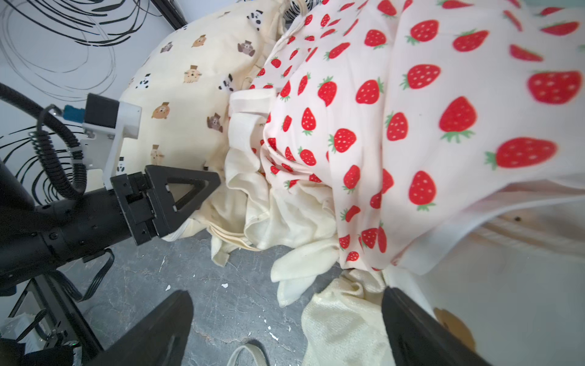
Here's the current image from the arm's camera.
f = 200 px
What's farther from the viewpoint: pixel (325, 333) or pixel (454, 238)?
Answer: pixel (325, 333)
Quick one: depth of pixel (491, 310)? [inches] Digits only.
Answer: 4.8
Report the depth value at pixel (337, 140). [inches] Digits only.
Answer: 6.4
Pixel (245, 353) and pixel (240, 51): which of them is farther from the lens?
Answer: pixel (240, 51)
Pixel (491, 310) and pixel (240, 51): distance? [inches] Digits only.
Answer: 15.3
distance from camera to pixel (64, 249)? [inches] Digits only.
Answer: 7.2
